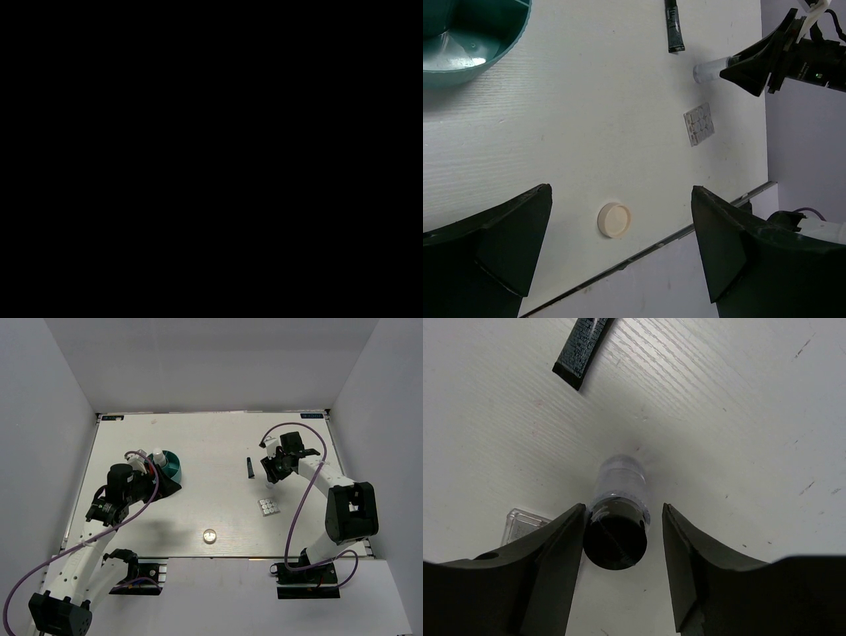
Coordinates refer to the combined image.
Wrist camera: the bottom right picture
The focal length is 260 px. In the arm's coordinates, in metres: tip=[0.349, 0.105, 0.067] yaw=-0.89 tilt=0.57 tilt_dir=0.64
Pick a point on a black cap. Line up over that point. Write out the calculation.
Black cap: pixel (616, 520)
Where the gripper would land: (623, 510)
Error right in the picture ≈ -0.002 m
Error up in the picture ≈ 0.010 m (measured parallel to the ground, though from here the point appears below the landing spot)
Picture right, in the arm's axes = (cos(yaw), sin(yaw)) = (cos(-0.89), sin(-0.89)) = (0.629, -0.777)
Picture up, in the arm's axes = (-sin(yaw), cos(yaw)) = (0.777, 0.629)
Move = error right * picture right + error up * picture up = -0.002 * (0.629, -0.777) + 0.010 * (0.777, 0.629) = (0.007, 0.008) m
Target = tip + move = (0.349, 0.105) + (0.007, 0.008) = (0.356, 0.113) m
Length of the move = sqrt(0.007^2 + 0.008^2) = 0.011 m
Lined up before moving (within 0.02 m)? 0.011 < 0.02, so yes
